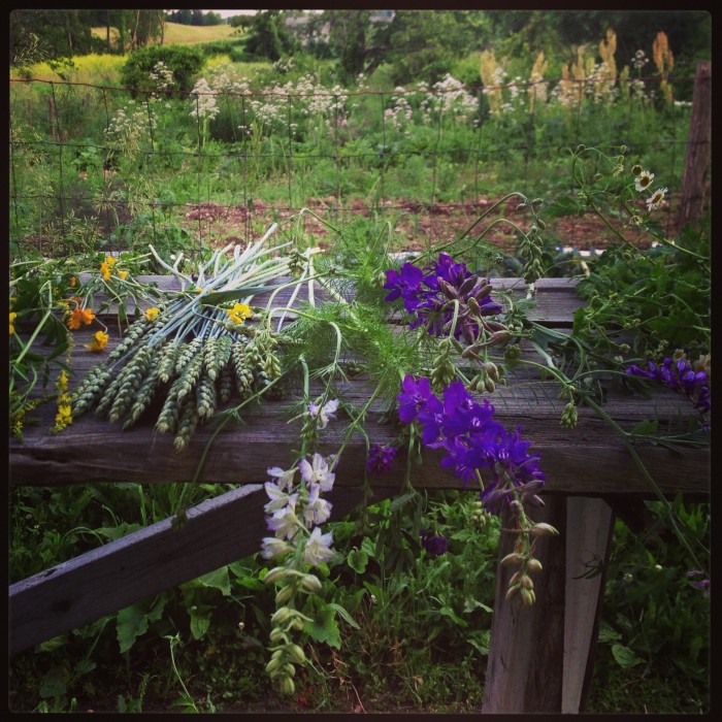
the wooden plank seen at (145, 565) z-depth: 1.3 m
